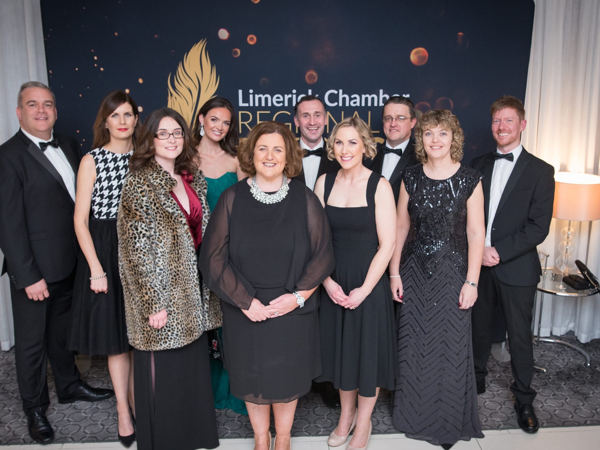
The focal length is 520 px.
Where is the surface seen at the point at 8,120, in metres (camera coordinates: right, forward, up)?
(-2.18, 3.75, 0.78)

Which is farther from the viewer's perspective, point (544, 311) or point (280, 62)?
point (544, 311)

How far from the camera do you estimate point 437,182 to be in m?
2.69

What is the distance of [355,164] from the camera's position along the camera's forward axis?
2.57 meters

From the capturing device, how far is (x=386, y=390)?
362 cm

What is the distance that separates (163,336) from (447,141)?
5.60ft

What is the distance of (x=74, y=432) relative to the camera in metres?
2.96

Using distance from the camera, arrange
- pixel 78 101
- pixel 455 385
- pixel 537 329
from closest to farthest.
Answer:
pixel 455 385 → pixel 78 101 → pixel 537 329

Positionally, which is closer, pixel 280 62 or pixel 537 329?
pixel 280 62

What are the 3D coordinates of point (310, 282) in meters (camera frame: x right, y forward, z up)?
(0.05, 2.43, -0.27)

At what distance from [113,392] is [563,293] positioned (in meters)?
3.14

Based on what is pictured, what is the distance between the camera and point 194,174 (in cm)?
263

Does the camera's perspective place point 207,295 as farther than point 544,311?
No

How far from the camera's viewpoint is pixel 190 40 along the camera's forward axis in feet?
11.9

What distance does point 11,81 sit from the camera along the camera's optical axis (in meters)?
3.71

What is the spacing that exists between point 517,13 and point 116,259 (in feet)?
10.5

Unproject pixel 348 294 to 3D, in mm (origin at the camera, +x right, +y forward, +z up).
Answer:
(245, 2653, -355)

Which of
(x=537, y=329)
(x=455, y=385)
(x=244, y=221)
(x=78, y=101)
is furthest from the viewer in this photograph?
(x=537, y=329)

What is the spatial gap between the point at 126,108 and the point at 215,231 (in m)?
0.87

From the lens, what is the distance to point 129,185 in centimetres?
236

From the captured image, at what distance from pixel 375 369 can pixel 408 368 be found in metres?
0.28

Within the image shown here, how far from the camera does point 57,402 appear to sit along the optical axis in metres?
3.28

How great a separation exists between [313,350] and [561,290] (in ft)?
6.94
